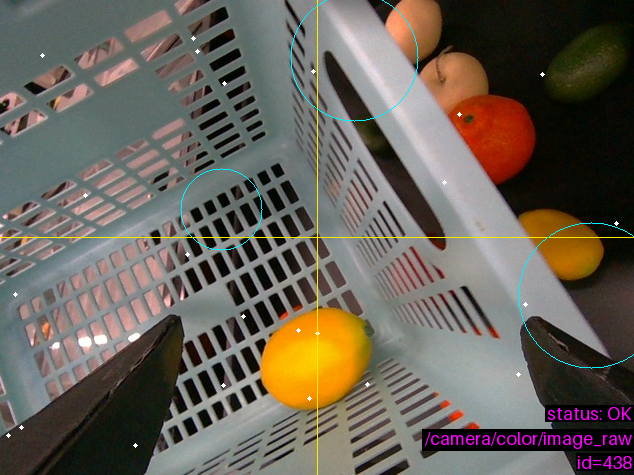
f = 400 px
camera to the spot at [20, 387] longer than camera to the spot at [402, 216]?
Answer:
yes
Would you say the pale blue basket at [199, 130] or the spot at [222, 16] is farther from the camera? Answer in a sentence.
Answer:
The pale blue basket at [199, 130] is more distant.
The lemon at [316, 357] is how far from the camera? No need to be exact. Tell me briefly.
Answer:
Estimated at 0.27 metres.
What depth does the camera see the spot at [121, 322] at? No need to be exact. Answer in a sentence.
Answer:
I'd estimate 0.34 metres.
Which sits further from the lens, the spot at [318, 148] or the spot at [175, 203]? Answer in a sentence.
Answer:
The spot at [175, 203] sits farther back.
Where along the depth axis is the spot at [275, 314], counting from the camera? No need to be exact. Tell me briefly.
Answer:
0.32 metres or so.
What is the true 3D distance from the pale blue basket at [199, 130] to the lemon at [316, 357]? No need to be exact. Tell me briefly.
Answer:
Roughly 0.19 metres in a straight line.
